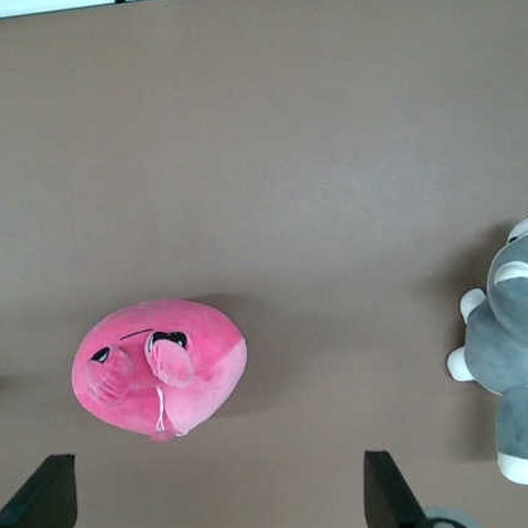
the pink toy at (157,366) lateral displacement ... left by 2.7 in
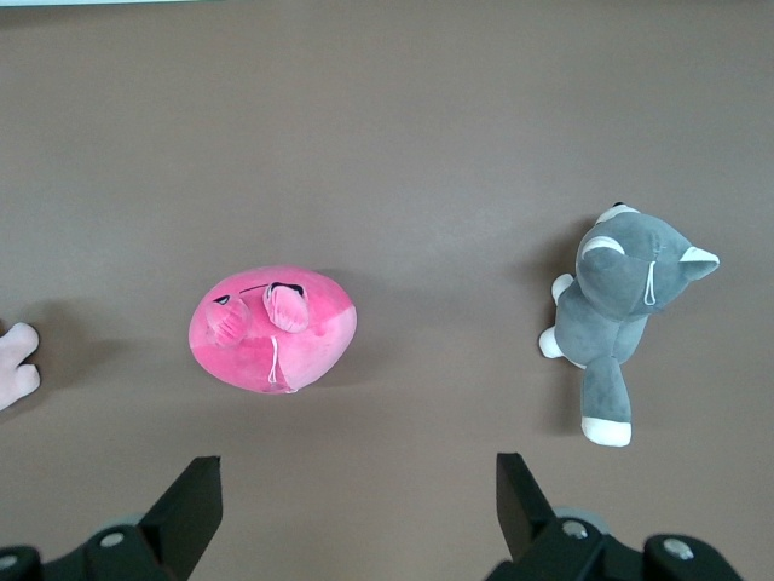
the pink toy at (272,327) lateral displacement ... left by 4.0 in
